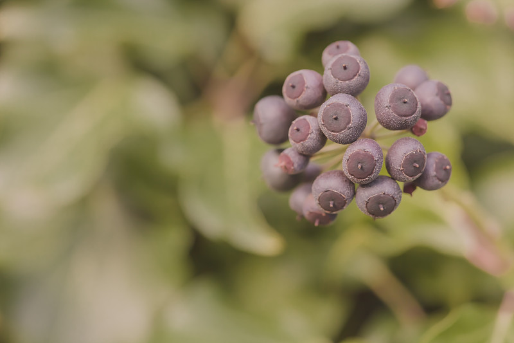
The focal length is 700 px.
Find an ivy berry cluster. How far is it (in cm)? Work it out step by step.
Position in the image: (351, 137)
Edges: (264, 154), (447, 112)
Size in pixels = √((447 - 264)² + (154 - 112)²) = 188 px
Real size ≈ 3.1 cm
Distance from the camera = focal length × real size / size in pixels = 700 × 3.1 / 188 = 11.5 cm
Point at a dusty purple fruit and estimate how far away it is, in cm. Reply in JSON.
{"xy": [342, 118], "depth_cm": 10.8}
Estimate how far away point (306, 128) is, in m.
0.114
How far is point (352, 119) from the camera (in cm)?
10.8
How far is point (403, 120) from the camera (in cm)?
11.1
